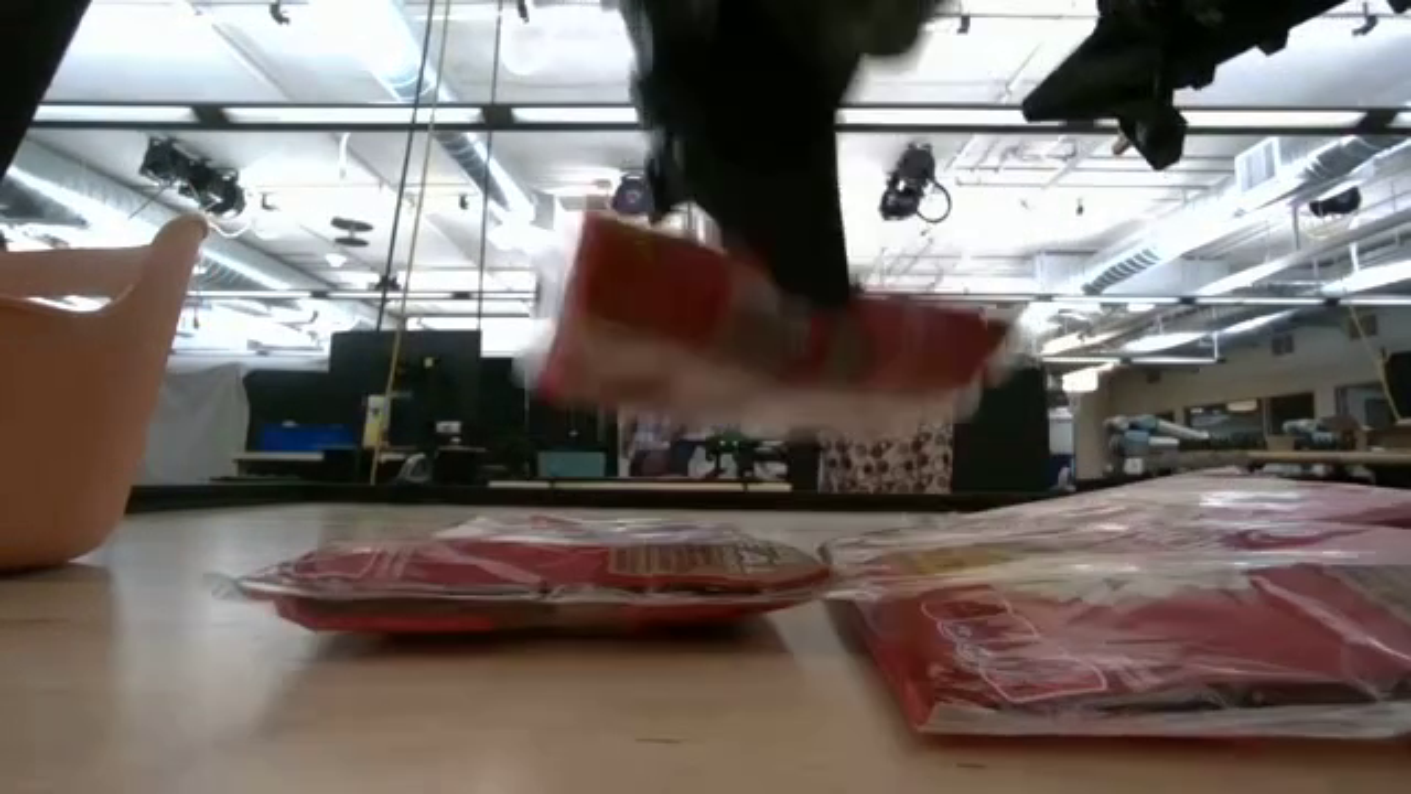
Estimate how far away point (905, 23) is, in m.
0.26
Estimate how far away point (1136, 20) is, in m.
0.42
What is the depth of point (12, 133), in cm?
36.8
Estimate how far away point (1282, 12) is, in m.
0.41
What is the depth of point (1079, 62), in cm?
44.9
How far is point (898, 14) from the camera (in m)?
0.25
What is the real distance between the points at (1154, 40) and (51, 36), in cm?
58.7
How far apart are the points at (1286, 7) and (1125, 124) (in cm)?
12.3
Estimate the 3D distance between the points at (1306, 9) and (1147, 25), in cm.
9.6
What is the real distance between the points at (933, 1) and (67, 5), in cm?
41.5
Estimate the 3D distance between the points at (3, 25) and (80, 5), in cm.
3.4
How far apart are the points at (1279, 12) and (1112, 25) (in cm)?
8.6
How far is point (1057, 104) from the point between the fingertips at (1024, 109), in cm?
2.0
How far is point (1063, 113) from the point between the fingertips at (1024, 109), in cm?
2.4
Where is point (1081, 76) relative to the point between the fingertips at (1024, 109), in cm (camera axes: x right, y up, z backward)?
2.3, 0.9, 2.8
